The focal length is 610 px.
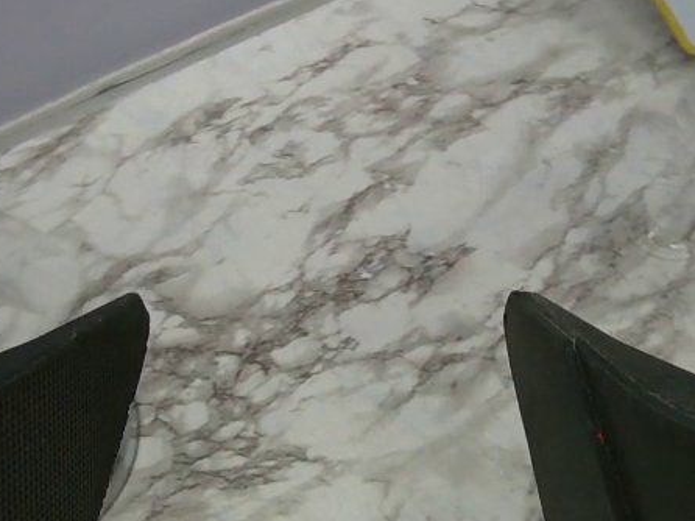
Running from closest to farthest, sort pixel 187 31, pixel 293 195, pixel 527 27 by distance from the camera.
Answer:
pixel 293 195
pixel 527 27
pixel 187 31

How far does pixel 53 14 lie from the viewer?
1.854ft

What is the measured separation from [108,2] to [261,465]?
1.477ft

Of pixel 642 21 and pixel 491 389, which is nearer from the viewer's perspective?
pixel 491 389

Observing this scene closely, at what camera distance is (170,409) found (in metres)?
0.47

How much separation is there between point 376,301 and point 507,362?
0.11m

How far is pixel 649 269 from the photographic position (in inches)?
18.44

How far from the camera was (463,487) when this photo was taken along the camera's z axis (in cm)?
42.3

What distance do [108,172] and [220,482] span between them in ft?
1.02

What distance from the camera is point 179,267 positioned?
527 millimetres

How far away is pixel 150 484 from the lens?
0.45 m

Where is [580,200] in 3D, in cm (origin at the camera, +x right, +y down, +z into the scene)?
(19.3, -5.0, 50.1)

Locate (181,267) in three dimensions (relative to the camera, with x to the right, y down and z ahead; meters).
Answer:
(-0.142, 0.006, 0.527)

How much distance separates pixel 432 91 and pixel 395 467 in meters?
0.34

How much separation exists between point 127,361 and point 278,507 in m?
0.33

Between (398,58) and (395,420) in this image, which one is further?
(398,58)

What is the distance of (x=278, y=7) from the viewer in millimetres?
652

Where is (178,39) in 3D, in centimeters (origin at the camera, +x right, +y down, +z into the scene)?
(-18.2, -23.7, 64.7)

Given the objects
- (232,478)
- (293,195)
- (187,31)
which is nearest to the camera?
(232,478)

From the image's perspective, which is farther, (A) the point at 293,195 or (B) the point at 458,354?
(A) the point at 293,195

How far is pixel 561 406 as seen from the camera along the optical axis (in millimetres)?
112

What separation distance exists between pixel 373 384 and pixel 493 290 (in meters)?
0.12

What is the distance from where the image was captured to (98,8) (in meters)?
0.58
